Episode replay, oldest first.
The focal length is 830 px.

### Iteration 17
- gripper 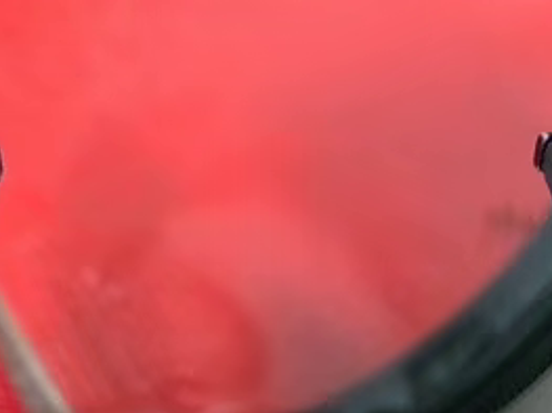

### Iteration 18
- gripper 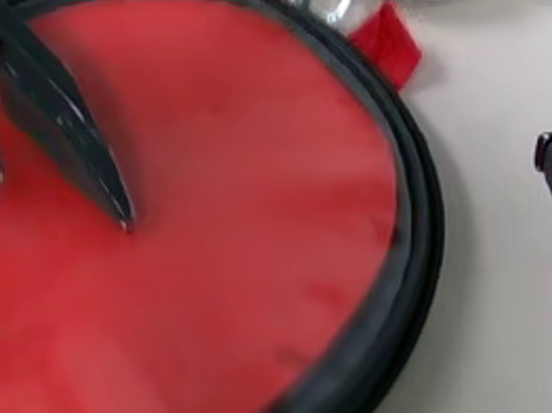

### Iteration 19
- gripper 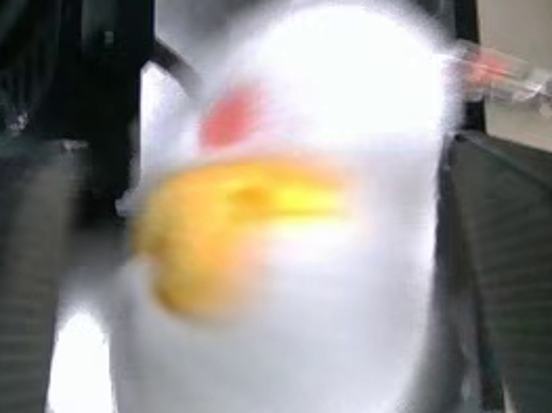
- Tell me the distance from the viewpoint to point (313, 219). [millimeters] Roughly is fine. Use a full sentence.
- Point (313, 219) is at a depth of 100 millimetres.
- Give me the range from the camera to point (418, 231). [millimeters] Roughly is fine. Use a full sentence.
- Point (418, 231) is at a depth of 109 millimetres.
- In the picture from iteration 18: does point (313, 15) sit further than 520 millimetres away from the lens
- Nope.
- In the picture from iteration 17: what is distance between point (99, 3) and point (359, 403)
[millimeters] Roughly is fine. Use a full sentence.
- Between point (99, 3) and point (359, 403), the distance is 110 millimetres.
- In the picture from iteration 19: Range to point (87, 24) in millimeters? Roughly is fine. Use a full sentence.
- Along the camera's viewing axis, point (87, 24) is 247 millimetres out.
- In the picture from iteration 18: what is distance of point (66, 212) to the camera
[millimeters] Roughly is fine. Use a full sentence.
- Point (66, 212) appears at a camera distance of 211 millimetres.
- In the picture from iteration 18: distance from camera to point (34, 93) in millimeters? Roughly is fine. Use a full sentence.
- The depth at point (34, 93) is 202 millimetres.
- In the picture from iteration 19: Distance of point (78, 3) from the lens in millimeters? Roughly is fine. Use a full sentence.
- The distance between the lens and point (78, 3) is 245 millimetres.
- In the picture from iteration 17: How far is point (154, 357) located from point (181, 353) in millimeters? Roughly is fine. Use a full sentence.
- A string stretched from point (154, 357) to point (181, 353) would measure 5 millimetres.
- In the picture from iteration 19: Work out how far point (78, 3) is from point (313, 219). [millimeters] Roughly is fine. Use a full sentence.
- The distance separating point (78, 3) and point (313, 219) is roughly 170 millimetres.
